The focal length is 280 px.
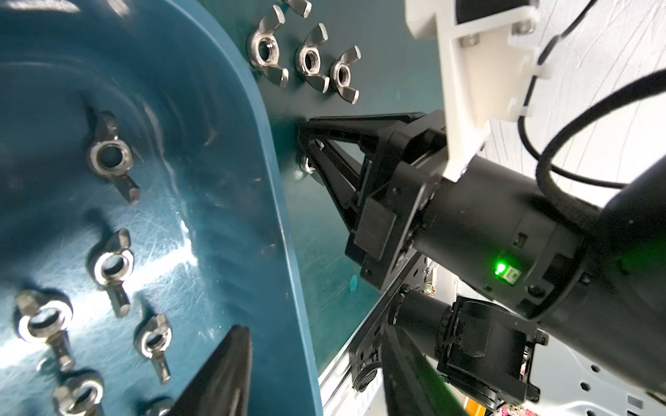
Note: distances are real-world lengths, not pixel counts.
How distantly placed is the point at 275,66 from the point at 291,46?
0.078ft

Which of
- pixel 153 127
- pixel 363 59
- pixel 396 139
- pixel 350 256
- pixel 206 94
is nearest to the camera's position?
pixel 206 94

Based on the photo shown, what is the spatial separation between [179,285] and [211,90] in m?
0.098

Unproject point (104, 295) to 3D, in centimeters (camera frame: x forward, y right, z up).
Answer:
(12.0, -9.9, -3.5)

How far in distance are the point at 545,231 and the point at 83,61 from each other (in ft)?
0.647

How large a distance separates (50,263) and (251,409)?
0.453ft

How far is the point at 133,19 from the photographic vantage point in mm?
73

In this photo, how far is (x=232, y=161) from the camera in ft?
0.359

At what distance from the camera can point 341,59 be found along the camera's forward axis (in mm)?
210

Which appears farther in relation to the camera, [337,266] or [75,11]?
[337,266]

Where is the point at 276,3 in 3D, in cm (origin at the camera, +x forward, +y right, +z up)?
(16.0, -3.4, 11.5)

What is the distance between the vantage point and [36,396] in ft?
0.360

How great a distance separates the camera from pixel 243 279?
0.145 m

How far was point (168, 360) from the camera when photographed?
0.149m

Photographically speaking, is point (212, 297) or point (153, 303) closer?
point (153, 303)

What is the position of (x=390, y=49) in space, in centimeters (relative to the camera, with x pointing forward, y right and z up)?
(27.4, 5.6, 14.8)

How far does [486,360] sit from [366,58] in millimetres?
301

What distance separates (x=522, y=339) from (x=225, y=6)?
0.374 meters

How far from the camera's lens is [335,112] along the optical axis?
0.222m

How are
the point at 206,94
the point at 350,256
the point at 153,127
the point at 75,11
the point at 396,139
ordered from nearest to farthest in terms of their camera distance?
the point at 75,11 < the point at 206,94 < the point at 153,127 < the point at 396,139 < the point at 350,256

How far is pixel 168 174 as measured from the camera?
12.9 centimetres

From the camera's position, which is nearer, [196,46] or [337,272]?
[196,46]

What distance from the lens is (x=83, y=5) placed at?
0.222 feet
